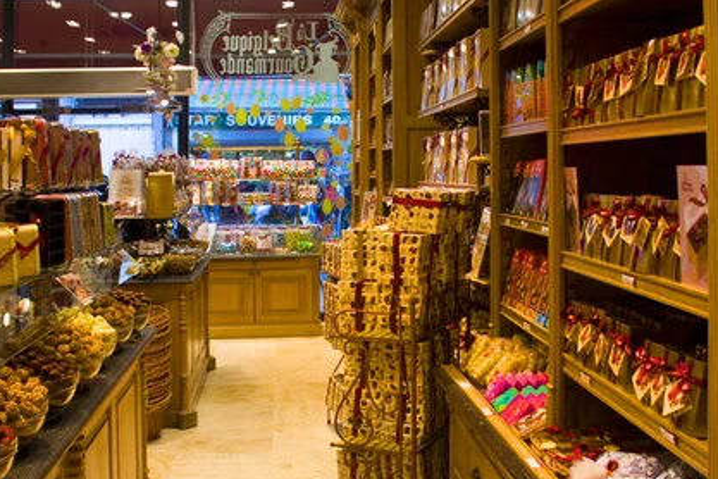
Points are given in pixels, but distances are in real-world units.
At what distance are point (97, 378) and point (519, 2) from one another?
2.21m

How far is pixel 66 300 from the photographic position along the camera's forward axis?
3.61m

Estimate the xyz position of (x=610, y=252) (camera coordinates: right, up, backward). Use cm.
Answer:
(71, -4, -240)

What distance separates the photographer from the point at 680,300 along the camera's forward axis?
6.18 feet

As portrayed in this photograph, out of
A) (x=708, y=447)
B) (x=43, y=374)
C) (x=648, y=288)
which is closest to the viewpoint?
(x=708, y=447)

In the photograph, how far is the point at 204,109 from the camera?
33.5 feet

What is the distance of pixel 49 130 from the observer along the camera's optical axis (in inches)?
144

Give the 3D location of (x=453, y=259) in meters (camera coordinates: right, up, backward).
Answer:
(0.44, -0.09, -3.99)

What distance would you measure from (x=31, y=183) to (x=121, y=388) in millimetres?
933

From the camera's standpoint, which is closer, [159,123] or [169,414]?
[169,414]

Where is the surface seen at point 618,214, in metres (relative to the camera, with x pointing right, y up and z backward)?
(0.72, 0.07, -2.36)

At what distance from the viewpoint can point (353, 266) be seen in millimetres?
3752

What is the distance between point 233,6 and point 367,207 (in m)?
3.93

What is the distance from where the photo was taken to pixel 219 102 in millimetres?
10172

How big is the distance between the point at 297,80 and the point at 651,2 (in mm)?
7802

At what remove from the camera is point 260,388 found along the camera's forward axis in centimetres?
724

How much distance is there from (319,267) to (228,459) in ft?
13.9

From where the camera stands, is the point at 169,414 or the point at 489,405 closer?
the point at 489,405

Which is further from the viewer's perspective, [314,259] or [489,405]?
[314,259]

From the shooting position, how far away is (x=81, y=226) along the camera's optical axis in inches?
149

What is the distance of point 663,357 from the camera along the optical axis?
2087 millimetres

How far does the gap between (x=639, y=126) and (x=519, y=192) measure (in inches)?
50.9

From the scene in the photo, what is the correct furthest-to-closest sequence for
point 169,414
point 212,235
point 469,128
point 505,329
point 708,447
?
point 212,235
point 169,414
point 469,128
point 505,329
point 708,447
